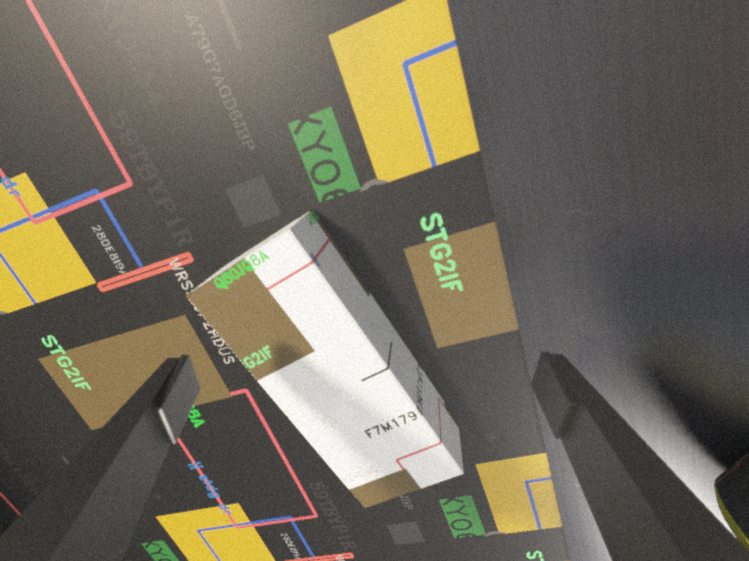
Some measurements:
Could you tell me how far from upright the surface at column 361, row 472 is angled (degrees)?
90°
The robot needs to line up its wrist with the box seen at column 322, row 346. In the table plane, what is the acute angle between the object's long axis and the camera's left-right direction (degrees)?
57°
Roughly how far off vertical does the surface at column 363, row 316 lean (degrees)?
0°
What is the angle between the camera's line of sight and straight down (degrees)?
24°
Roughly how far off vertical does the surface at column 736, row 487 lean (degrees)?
22°
